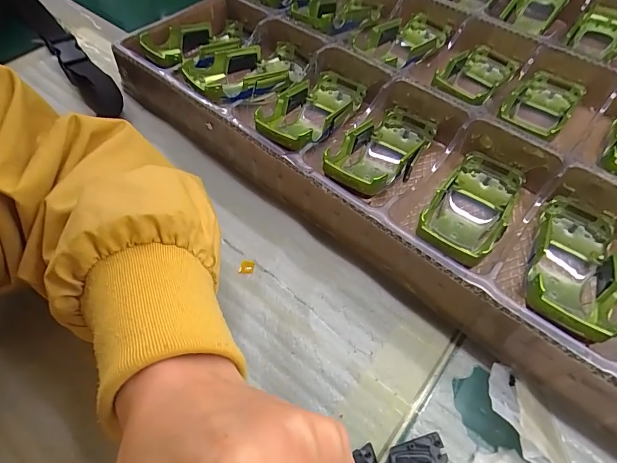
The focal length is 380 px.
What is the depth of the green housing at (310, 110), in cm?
36.5
